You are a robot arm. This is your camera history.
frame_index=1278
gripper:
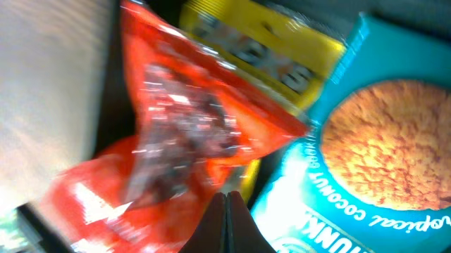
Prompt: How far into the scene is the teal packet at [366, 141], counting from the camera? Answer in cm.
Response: 9.9

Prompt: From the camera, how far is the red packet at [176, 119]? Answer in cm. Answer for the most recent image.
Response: 12.2

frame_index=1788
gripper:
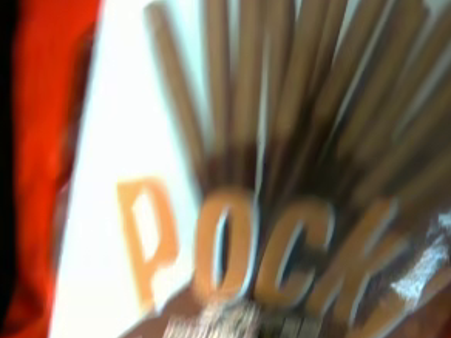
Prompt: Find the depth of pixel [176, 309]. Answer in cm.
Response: 8.7

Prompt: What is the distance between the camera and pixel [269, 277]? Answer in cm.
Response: 8.4

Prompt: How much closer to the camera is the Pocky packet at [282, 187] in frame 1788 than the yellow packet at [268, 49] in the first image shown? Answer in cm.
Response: 7.2

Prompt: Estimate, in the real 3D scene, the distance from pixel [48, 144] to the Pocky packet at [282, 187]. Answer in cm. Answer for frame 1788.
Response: 5.6

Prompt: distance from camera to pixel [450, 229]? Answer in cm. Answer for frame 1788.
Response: 8.6

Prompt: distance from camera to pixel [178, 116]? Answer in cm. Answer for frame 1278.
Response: 12.1

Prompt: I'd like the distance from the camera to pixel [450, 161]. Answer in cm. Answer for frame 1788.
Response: 8.0

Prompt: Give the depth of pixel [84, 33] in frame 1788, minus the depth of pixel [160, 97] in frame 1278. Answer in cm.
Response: -2.3

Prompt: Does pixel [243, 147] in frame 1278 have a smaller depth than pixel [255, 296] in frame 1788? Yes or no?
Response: No.

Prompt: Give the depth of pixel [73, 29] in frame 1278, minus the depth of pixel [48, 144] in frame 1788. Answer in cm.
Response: 15.2

